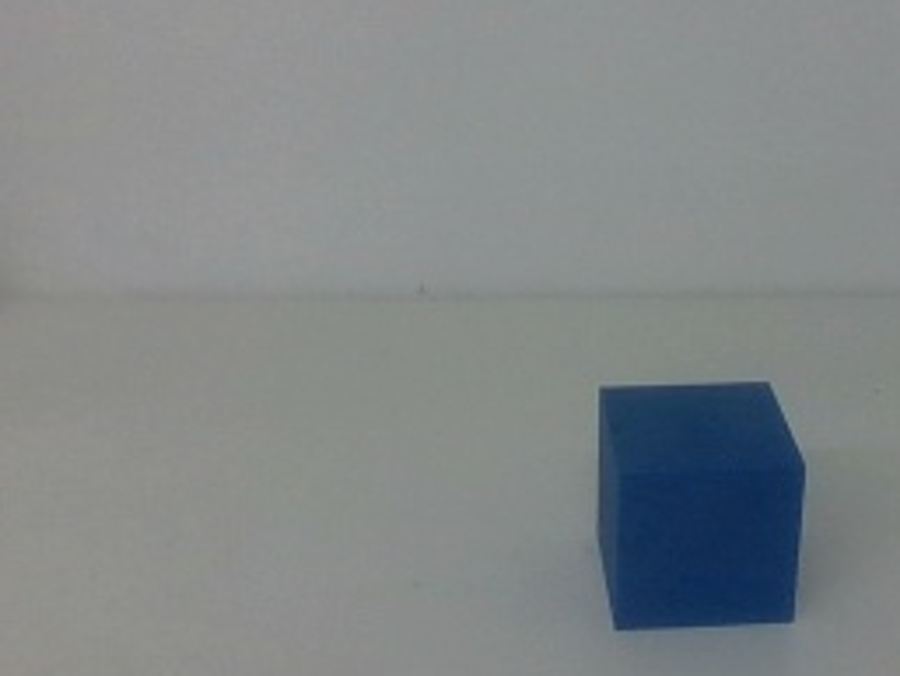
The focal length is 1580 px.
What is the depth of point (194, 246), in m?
0.64
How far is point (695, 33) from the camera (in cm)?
60.4
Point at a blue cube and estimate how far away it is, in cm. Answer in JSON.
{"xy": [695, 502], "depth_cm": 41.5}
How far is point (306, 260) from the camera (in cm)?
64.4
